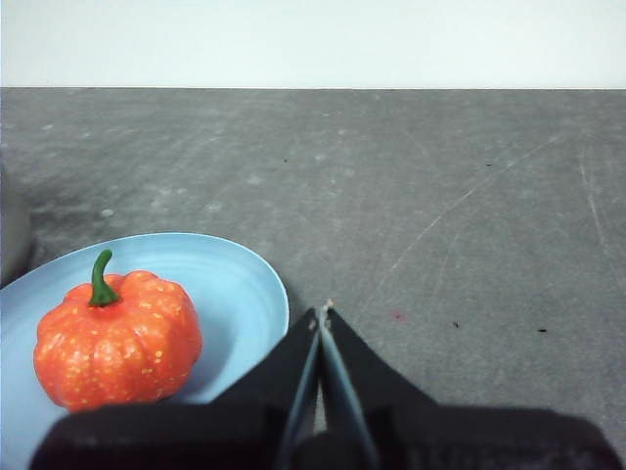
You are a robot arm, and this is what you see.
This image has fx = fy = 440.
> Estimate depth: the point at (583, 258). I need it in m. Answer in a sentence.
The range from the camera to the point at (583, 258) is 0.34 m.
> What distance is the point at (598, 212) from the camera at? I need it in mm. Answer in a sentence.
The point at (598, 212) lies at roughly 390 mm from the camera.
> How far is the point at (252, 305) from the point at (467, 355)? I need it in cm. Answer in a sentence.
The point at (252, 305) and the point at (467, 355) are 14 cm apart.
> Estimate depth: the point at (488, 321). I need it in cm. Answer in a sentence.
The range from the camera to the point at (488, 321) is 29 cm.
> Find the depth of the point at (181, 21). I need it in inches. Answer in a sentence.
In this image, the depth of the point at (181, 21) is roughly 28 in.
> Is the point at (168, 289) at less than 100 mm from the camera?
No
